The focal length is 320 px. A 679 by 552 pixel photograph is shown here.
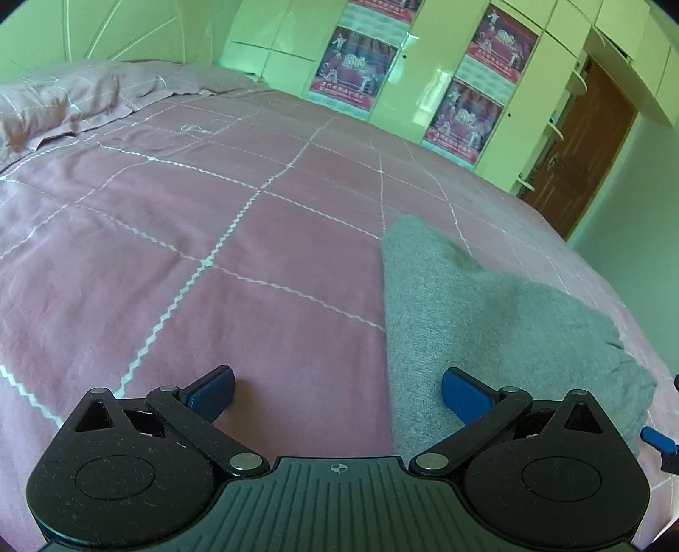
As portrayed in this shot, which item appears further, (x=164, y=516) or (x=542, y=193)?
(x=542, y=193)

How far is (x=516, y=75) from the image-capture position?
4.681ft

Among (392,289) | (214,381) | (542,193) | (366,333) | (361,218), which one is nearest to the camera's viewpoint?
(214,381)

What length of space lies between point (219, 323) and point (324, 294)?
8.7cm

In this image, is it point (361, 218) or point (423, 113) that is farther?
point (423, 113)

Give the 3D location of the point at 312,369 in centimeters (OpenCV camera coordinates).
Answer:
(-1.5, 4.2, 17.6)

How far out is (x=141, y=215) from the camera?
22.4 centimetres

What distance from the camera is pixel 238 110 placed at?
0.62 meters

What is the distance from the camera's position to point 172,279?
18.6 cm

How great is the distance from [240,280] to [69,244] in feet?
0.44

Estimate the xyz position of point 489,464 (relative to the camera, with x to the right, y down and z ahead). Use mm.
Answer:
(32, 36, 56)

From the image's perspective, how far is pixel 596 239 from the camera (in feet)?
7.38

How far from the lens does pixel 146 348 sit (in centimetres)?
13.9

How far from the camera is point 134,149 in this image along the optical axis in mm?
327

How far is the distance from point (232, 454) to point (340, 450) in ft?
0.30

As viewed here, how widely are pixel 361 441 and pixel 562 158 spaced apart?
2.96m

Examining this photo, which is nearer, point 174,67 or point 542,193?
point 174,67

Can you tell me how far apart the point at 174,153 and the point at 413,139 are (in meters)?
1.76

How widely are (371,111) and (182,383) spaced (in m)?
1.95

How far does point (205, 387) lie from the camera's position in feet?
0.35

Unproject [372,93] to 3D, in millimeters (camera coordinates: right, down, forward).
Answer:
(197, -1191, 1616)

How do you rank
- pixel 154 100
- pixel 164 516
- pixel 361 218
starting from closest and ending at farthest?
pixel 164 516 < pixel 361 218 < pixel 154 100

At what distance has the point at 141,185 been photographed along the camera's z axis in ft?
0.85
